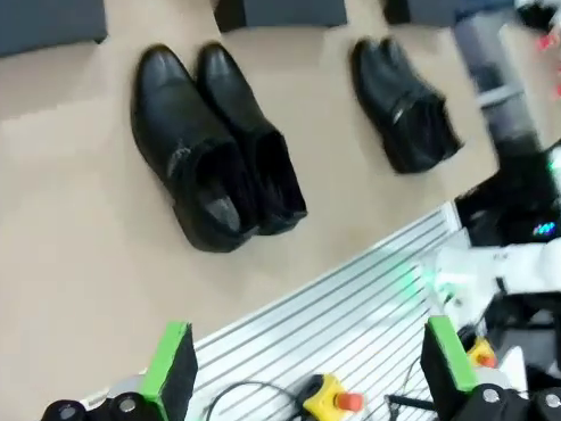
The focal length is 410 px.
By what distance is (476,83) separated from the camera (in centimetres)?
207.8

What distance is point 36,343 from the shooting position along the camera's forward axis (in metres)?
0.386

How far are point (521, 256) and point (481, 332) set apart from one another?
36.0 centimetres

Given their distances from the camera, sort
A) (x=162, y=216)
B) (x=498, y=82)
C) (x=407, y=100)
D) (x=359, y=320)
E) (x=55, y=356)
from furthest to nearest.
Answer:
(x=498, y=82), (x=359, y=320), (x=407, y=100), (x=162, y=216), (x=55, y=356)

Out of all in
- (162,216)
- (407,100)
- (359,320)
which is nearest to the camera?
(162,216)

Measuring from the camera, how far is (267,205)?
1.572ft

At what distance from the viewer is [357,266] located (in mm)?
842

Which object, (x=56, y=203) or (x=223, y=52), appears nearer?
(x=56, y=203)

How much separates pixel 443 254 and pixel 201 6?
30.72 inches

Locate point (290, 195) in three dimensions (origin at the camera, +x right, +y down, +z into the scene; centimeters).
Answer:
(1.2, -1.9, 50.3)

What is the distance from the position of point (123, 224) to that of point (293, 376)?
1.436 ft

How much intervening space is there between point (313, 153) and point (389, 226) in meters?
0.198

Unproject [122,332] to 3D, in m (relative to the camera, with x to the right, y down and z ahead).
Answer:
(-0.185, 0.140, 0.442)

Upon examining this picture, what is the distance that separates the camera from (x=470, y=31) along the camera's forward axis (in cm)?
252.1

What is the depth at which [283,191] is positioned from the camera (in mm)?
506

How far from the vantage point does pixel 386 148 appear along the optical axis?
73.2 centimetres

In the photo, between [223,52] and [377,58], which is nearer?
[223,52]

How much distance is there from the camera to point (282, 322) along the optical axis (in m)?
0.726

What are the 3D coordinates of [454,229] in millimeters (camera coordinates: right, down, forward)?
(469, 50, 1047)

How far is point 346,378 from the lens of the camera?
30.85 inches

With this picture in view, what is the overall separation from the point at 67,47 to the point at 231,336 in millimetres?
506

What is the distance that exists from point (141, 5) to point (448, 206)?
885 millimetres

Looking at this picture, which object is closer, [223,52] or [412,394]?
[223,52]
